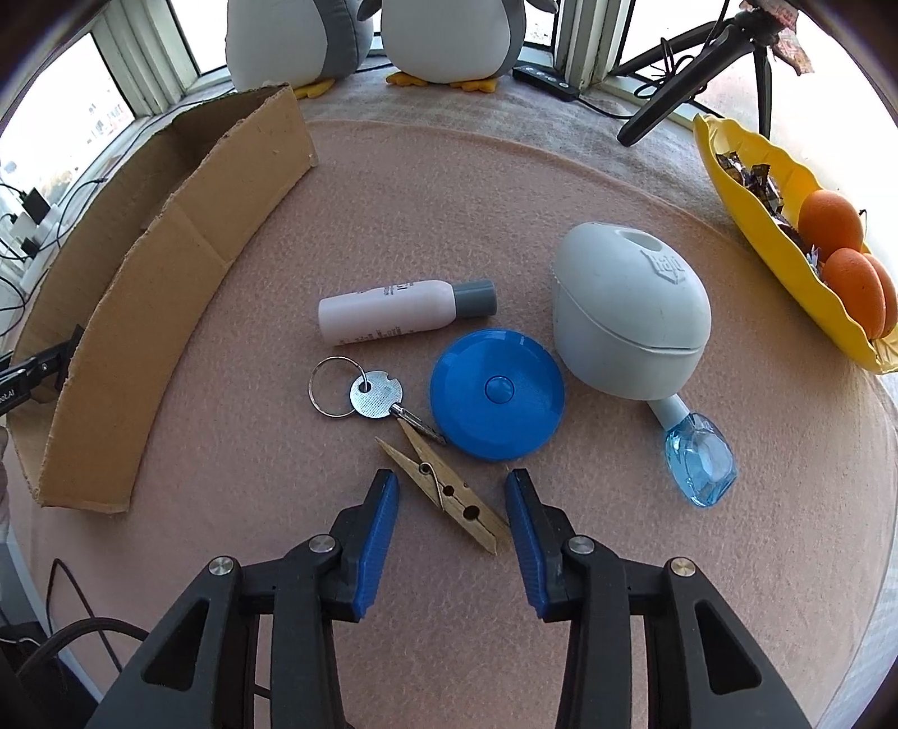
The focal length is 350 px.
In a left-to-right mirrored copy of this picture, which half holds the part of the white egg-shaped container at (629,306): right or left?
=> Left.
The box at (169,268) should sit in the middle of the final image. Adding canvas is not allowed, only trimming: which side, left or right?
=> Right.
